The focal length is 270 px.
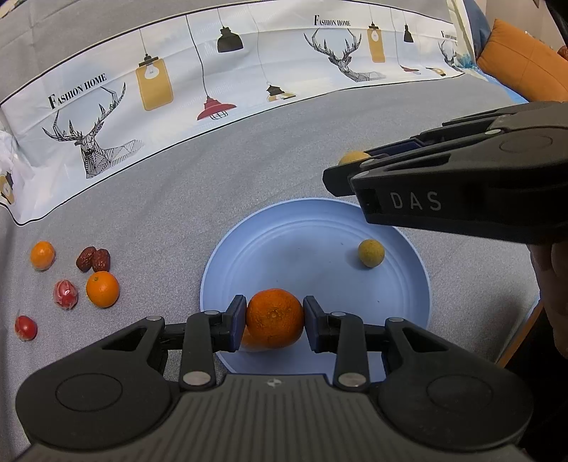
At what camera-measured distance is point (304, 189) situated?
321 mm

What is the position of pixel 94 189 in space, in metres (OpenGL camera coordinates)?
(-0.305, 0.081, -0.361)

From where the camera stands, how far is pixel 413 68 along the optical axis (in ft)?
2.104

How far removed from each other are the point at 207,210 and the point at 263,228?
84 mm

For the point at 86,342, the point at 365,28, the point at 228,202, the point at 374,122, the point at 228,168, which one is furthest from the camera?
the point at 365,28

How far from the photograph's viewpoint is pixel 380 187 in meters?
0.087

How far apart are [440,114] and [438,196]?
561 mm

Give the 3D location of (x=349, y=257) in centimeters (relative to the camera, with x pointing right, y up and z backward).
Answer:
(7.1, -2.0, -25.2)

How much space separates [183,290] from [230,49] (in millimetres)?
485

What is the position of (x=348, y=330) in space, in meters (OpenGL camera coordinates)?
(0.027, -0.034, -0.091)

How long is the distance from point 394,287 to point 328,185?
0.422ft

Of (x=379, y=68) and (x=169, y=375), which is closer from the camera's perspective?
(x=169, y=375)

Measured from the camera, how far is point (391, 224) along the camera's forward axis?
9.1cm

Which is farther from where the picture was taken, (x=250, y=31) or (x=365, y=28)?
(x=365, y=28)

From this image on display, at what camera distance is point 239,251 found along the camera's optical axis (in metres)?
0.256

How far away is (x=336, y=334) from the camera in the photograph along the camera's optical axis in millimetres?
100

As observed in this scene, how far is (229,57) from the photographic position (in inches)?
17.64

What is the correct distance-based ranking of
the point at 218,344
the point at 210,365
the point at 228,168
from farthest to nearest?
the point at 228,168 → the point at 218,344 → the point at 210,365

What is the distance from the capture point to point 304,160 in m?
0.355

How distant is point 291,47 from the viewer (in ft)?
1.634

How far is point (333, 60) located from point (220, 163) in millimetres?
463

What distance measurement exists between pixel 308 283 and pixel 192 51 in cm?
49.3

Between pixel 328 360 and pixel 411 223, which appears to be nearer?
pixel 411 223
